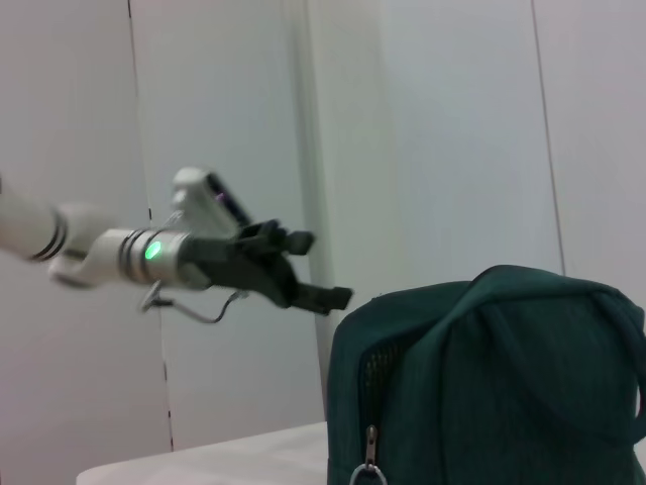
### Q: distance between the point at x=149, y=447 and the point at x=509, y=231 in meters?
0.91 metres.

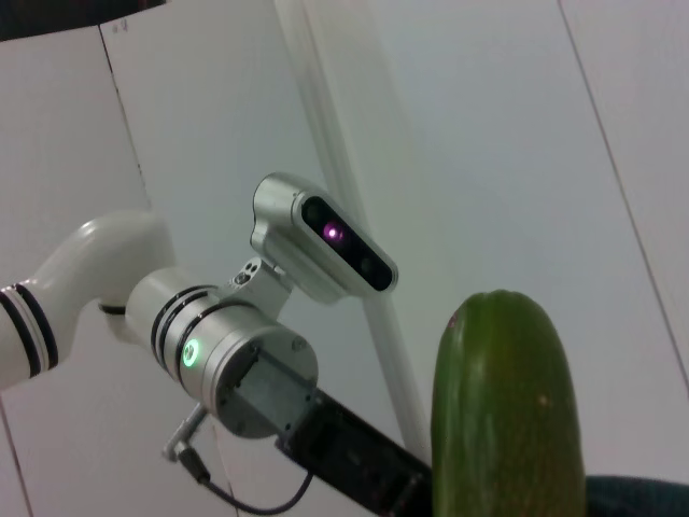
### Q: distance between the point at x=45, y=148 and the point at x=193, y=61 in meters?
0.32 metres.

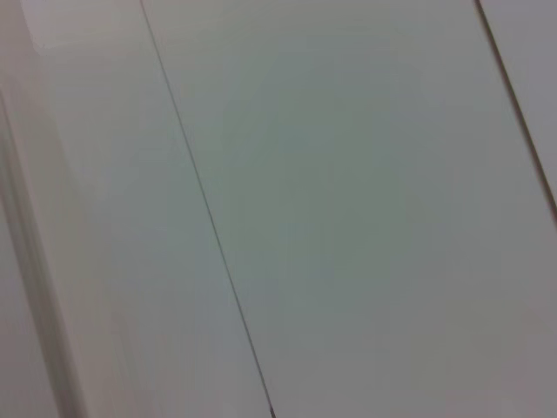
### Q: distance between the point at x=159, y=343 and the point at x=338, y=217 in meters?
0.39 metres.

